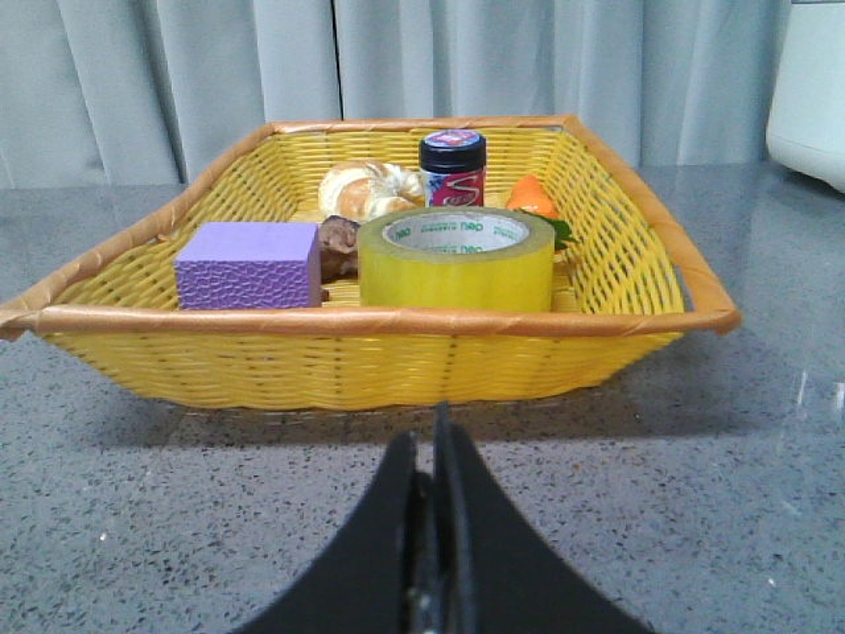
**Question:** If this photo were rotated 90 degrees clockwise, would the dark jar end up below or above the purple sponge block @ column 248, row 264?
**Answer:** Below.

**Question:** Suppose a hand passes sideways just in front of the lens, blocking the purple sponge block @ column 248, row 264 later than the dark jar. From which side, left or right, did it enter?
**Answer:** Right.

